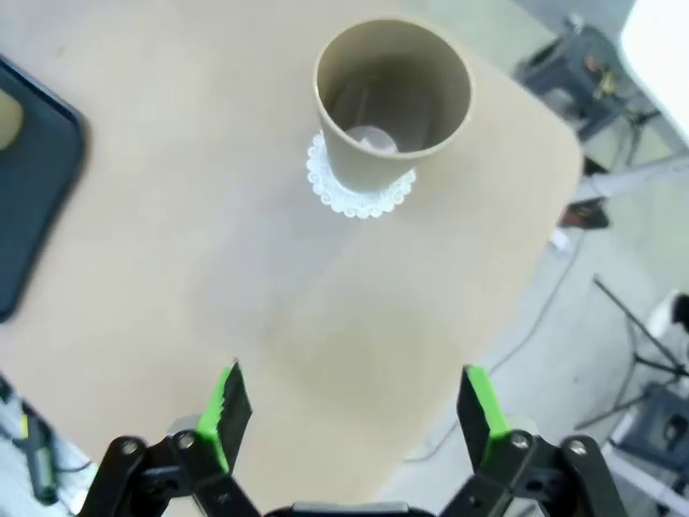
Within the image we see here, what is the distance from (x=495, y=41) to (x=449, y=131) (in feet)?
4.78

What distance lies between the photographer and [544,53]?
3.521ft

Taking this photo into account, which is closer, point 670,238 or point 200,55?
point 200,55

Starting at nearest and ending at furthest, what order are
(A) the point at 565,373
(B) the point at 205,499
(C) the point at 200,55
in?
1. (B) the point at 205,499
2. (C) the point at 200,55
3. (A) the point at 565,373

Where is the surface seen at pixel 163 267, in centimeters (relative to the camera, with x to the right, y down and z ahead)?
(-17.4, -0.1, 33.3)

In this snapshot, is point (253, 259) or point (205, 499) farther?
point (253, 259)

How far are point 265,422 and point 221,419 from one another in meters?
0.26

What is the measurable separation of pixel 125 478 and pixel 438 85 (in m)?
0.25

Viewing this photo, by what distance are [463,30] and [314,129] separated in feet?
4.33

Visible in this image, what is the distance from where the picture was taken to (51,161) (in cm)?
31.6

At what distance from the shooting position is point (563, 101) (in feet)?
3.65

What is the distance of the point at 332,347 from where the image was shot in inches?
13.49

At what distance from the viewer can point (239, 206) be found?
336 millimetres

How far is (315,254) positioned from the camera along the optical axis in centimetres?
34.0

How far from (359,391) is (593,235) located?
1339mm

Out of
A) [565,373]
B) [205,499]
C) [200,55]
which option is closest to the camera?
[205,499]

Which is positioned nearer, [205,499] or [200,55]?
[205,499]

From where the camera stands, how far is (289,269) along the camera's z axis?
33.9cm

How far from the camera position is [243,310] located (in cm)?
33.8

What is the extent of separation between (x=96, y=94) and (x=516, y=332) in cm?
133.8

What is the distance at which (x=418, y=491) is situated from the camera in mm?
1250

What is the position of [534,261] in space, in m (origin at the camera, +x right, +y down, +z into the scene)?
(0.178, -0.007, 0.351)

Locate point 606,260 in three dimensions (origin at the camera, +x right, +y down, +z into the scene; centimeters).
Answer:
(99.6, -3.4, 129.9)
